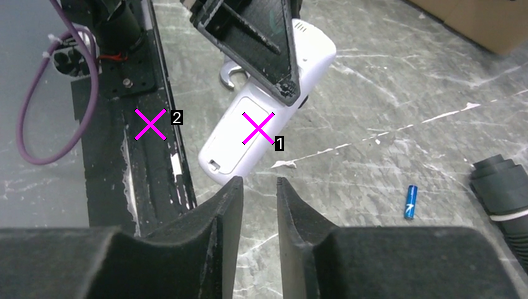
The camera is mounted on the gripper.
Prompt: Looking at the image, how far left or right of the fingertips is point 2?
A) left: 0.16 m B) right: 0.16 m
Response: A)

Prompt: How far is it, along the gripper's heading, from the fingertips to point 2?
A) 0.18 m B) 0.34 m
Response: A)

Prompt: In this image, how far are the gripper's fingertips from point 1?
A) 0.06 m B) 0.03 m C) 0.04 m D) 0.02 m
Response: A)

